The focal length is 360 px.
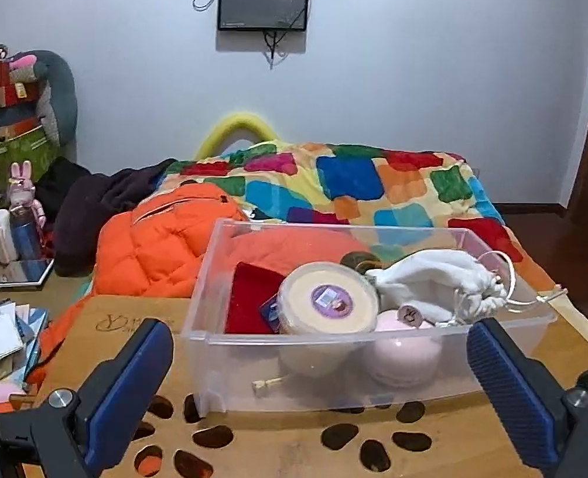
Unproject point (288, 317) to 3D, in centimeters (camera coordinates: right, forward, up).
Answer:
(-0.4, 21.9, -4.9)

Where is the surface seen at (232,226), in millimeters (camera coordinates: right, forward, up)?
(-57, 330, 11)

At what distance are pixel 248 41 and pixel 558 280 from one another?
6.264 ft

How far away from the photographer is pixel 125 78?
1493 mm

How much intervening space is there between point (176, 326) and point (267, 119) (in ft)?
5.012

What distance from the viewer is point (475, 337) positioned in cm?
10.1

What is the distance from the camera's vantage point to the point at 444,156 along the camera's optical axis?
2.919 feet

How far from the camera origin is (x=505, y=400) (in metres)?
0.077

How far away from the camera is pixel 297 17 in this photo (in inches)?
53.97

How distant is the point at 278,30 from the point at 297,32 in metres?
0.104

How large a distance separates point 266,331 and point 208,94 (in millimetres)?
1561

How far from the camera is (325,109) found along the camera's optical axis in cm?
168.1

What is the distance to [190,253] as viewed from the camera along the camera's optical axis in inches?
16.85

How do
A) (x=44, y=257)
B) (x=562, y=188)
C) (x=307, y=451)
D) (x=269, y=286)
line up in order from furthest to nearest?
(x=562, y=188) > (x=44, y=257) > (x=269, y=286) > (x=307, y=451)

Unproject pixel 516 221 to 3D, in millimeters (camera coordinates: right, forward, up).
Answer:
(1424, 1996, 97)

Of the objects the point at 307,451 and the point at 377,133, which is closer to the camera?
the point at 307,451

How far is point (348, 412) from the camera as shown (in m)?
0.233

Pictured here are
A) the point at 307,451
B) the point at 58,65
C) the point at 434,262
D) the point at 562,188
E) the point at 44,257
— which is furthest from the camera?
the point at 562,188

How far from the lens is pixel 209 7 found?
1.376 metres

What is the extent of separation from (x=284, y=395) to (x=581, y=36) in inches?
102.84

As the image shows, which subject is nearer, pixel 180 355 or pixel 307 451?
pixel 307 451

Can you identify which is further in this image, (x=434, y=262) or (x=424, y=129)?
(x=424, y=129)

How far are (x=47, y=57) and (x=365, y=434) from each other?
75.58 inches
